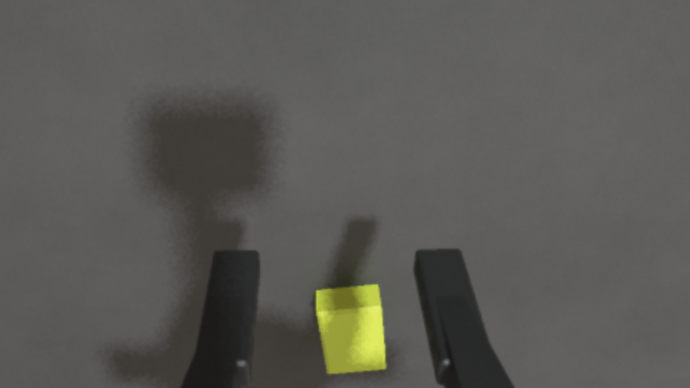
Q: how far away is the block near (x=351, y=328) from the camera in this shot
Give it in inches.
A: That's 8.5 inches.
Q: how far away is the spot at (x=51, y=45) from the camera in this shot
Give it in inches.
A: That's 6.3 inches.
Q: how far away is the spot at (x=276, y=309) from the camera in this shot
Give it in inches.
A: That's 9.0 inches.
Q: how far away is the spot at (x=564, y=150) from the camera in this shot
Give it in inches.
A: That's 7.6 inches.
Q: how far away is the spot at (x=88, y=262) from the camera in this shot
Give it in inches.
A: That's 8.2 inches.
